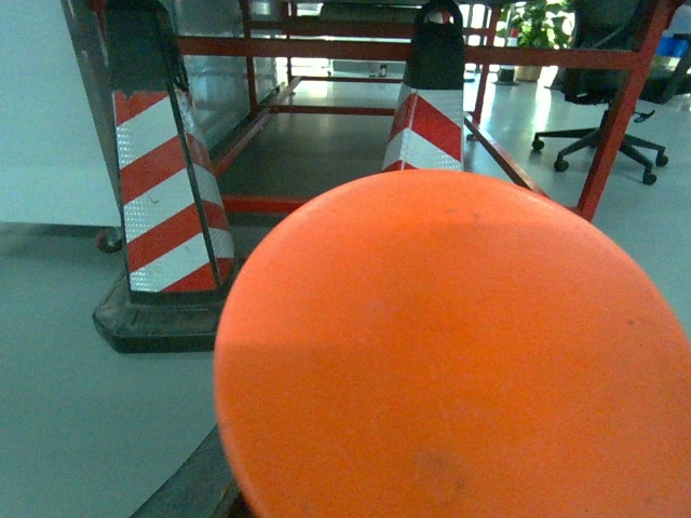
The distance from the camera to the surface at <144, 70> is 0.752m.
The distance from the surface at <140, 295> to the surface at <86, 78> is 0.533m.
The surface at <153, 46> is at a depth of 0.742m.
